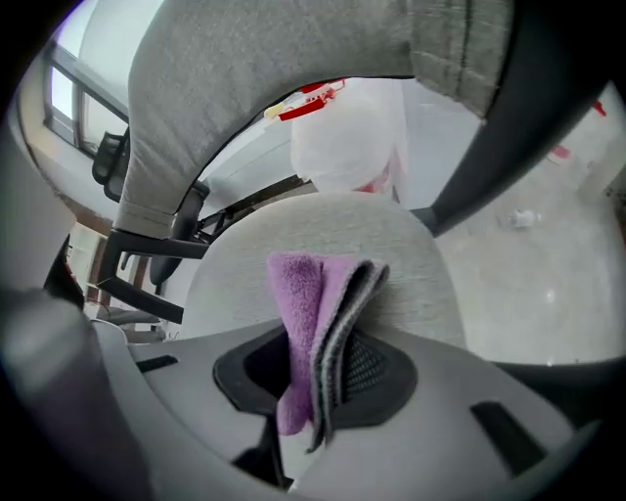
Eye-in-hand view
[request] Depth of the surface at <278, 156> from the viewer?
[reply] Maybe 69 centimetres.
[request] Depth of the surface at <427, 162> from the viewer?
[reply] Maybe 31 centimetres.
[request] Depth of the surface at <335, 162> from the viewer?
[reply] Maybe 31 centimetres.
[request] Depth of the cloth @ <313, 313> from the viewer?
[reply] Maybe 8 centimetres.
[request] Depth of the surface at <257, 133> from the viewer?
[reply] Maybe 61 centimetres.
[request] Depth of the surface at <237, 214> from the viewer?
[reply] Maybe 112 centimetres.
